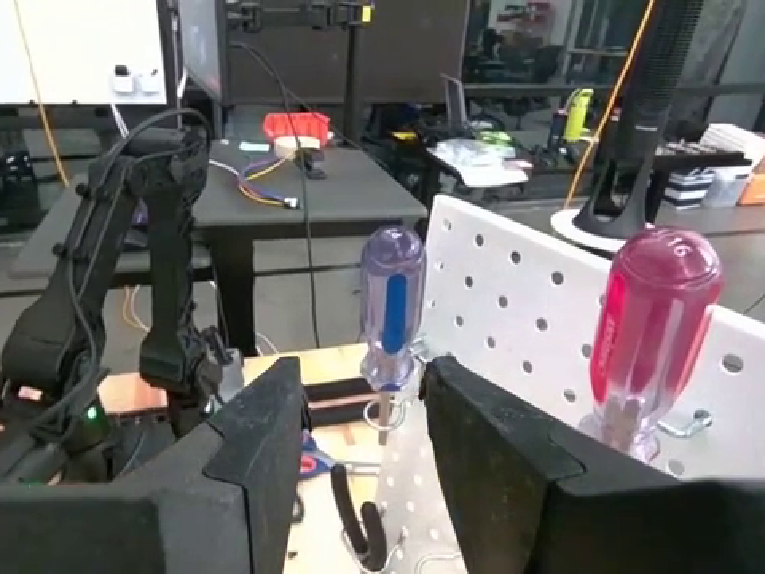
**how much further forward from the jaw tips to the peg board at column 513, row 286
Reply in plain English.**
The axial distance from the jaws to the peg board at column 513, row 286 is 0.154 meters.

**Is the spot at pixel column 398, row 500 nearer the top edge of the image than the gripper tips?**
No.

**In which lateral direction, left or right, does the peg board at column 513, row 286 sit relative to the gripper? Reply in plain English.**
Compared with the jaws, the peg board at column 513, row 286 is off to the right.

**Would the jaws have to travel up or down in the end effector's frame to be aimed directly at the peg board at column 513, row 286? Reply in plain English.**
For pointing at the peg board at column 513, row 286, the required vertical shift in gripper coordinates is down.

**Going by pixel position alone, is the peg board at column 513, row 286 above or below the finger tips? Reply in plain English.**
In the shot, the peg board at column 513, row 286 is above the finger tips.

